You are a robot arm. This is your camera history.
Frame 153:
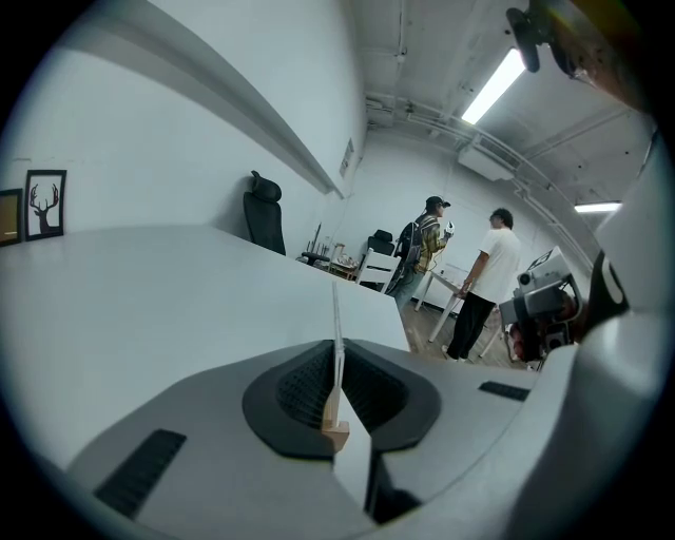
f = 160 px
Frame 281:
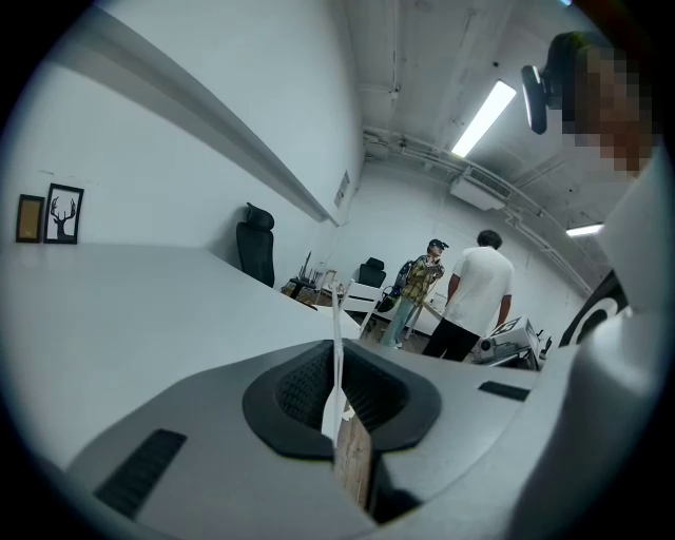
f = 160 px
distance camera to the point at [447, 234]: 2527 millimetres
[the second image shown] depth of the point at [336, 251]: 2927 millimetres
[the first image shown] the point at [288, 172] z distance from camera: 1159 millimetres
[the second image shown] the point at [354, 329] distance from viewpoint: 583 millimetres
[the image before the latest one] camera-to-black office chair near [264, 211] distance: 908 millimetres
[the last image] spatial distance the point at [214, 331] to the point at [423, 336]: 3200 millimetres
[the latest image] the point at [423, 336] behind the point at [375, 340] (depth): 618 millimetres
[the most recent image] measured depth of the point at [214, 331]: 298 millimetres
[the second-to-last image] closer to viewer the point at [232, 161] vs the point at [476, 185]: the point at [232, 161]
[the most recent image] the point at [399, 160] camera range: 2576 millimetres
